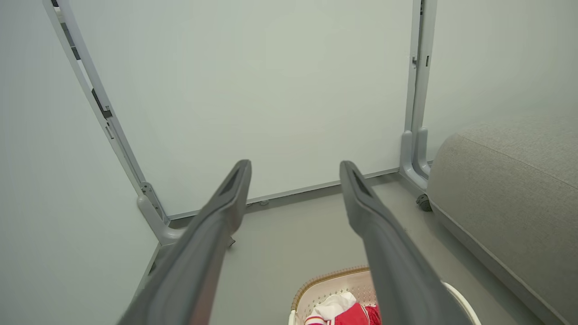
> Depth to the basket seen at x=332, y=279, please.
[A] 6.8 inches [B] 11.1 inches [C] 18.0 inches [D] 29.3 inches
[C]
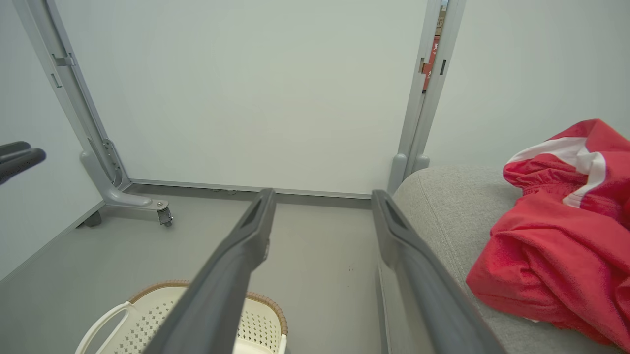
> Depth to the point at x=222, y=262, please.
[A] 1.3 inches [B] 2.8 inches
[B]
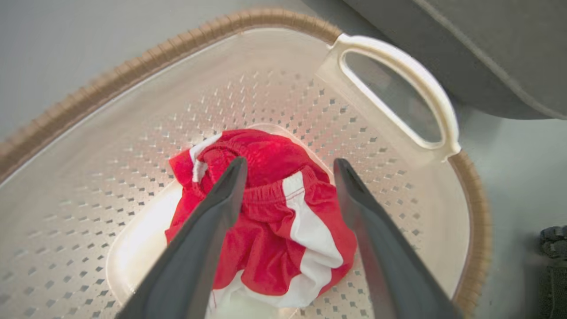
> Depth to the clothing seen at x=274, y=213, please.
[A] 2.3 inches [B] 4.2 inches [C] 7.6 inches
[C]
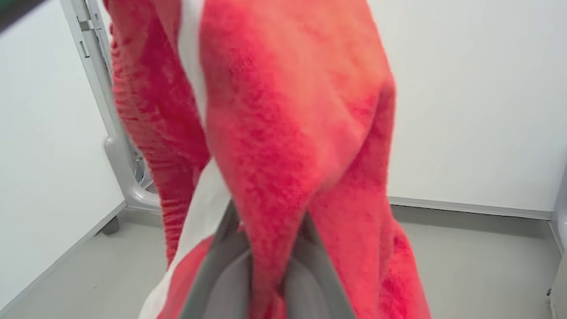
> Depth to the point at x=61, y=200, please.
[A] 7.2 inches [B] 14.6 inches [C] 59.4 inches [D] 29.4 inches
[D]
